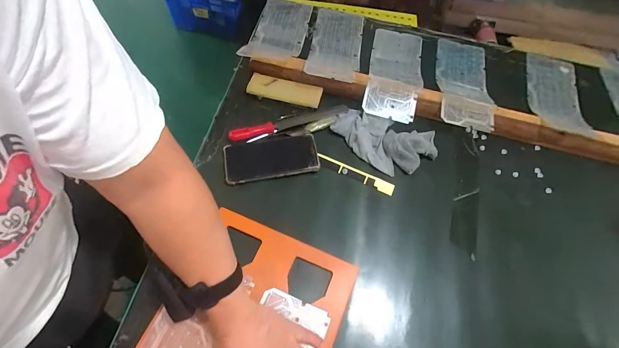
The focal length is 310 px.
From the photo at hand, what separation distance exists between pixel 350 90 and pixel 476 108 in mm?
243

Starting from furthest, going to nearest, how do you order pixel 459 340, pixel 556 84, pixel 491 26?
pixel 491 26 → pixel 556 84 → pixel 459 340

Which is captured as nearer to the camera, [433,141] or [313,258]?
[313,258]

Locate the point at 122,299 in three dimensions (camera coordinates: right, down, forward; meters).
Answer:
(-0.593, 0.401, 0.999)

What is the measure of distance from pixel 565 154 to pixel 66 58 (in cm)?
75.9

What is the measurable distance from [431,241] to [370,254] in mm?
106

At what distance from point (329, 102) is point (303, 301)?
37.4 centimetres

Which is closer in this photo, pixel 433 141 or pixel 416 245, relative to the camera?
pixel 416 245

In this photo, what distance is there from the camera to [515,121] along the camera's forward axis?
598 millimetres

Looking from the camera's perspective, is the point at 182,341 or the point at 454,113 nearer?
the point at 182,341

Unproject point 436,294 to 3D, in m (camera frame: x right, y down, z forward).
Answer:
(0.201, 0.192, 0.500)

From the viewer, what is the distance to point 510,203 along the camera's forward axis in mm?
551

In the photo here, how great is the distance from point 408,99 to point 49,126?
0.554 m

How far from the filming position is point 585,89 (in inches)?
27.08

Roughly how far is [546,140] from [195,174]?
24.98 inches

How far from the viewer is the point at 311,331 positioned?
1.411ft

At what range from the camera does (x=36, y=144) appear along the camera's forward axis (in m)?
0.210

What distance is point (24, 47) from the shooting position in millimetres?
170

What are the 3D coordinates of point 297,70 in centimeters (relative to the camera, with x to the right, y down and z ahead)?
(-2.3, -20.4, 61.8)

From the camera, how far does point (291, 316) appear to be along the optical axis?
0.441 meters

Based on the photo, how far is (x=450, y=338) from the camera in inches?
19.33

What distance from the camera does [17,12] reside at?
16.3 centimetres

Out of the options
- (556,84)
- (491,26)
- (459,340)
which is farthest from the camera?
(491,26)
